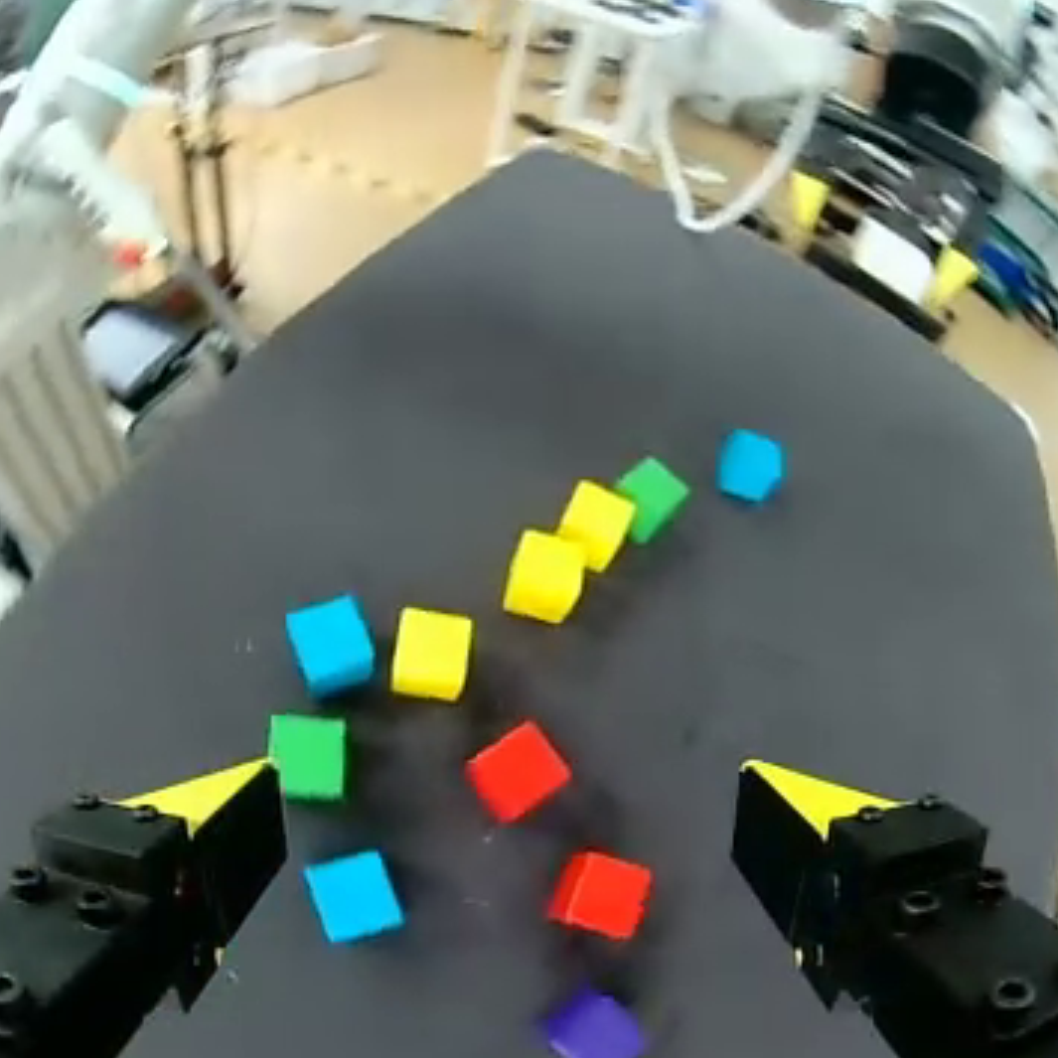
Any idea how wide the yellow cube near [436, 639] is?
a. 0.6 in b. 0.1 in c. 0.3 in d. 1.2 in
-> d
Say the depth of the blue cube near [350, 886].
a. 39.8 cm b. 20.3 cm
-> b
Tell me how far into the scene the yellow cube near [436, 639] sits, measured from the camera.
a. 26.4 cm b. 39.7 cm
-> a
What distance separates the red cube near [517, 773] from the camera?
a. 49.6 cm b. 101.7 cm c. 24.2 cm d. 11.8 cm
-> c
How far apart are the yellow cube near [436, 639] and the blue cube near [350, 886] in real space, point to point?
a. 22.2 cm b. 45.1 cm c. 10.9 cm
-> c
